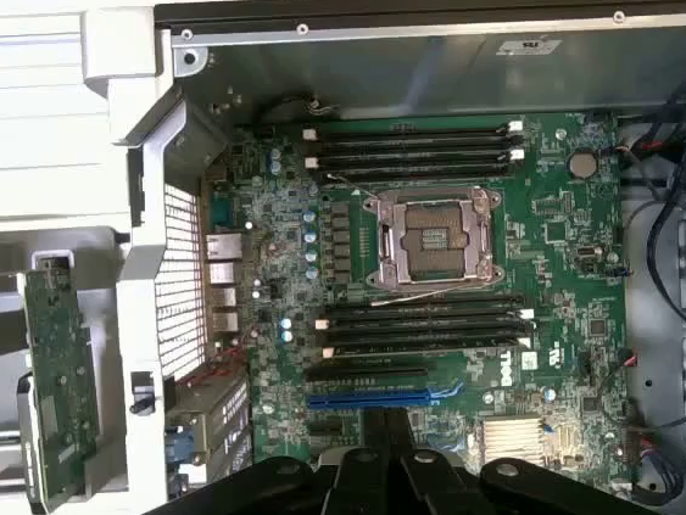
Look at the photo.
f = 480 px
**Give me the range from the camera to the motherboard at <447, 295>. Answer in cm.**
35

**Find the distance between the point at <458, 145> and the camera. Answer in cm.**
36

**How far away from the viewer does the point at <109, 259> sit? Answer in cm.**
38

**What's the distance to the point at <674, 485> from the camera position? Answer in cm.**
35

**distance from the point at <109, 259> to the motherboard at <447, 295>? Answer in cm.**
26

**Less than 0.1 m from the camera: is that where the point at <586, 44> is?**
no

